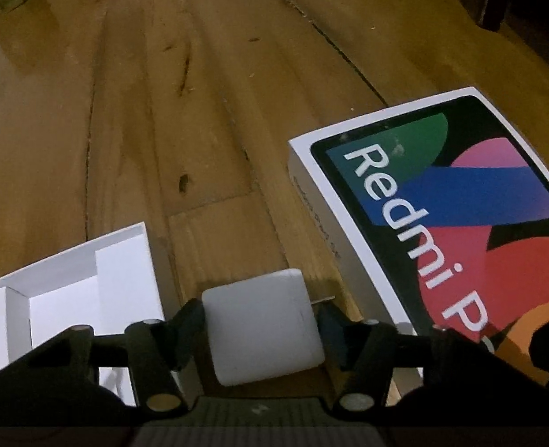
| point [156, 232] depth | 0.217 m |
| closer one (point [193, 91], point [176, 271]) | point [176, 271] |
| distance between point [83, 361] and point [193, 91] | 0.270 m |
